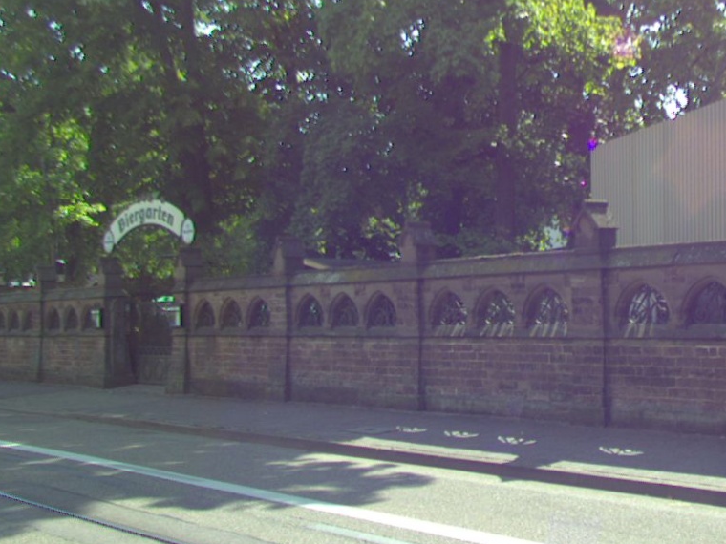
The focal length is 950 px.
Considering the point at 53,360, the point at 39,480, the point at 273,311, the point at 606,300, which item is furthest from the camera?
the point at 53,360

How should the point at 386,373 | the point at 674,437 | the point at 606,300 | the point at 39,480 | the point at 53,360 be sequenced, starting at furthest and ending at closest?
1. the point at 53,360
2. the point at 386,373
3. the point at 606,300
4. the point at 674,437
5. the point at 39,480

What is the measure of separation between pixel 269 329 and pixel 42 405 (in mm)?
5648

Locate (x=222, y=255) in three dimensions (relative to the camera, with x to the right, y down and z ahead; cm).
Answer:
(-292, -33, 2143)

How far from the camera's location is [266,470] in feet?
34.0

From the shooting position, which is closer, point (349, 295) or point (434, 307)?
point (434, 307)

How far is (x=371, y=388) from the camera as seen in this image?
1537 cm

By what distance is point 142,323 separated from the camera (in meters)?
23.3

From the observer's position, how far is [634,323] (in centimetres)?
1167

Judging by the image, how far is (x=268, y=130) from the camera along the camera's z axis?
946 inches

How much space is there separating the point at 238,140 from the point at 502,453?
14.9 metres

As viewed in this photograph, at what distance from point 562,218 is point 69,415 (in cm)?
2771

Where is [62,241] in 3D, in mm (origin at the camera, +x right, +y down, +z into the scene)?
(-10364, -983, 36075)

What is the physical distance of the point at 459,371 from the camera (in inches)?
543

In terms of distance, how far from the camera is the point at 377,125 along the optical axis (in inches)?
782

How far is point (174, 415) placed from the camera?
54.8ft

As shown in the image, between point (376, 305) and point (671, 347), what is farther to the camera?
point (376, 305)

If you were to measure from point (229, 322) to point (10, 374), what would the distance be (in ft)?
33.8

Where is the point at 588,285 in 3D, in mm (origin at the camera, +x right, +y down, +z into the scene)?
(2876, 167, 11865)

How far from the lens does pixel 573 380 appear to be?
1205cm

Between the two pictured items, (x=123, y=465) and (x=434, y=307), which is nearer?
(x=123, y=465)

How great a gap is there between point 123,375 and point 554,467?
50.2ft

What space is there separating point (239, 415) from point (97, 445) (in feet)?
9.98
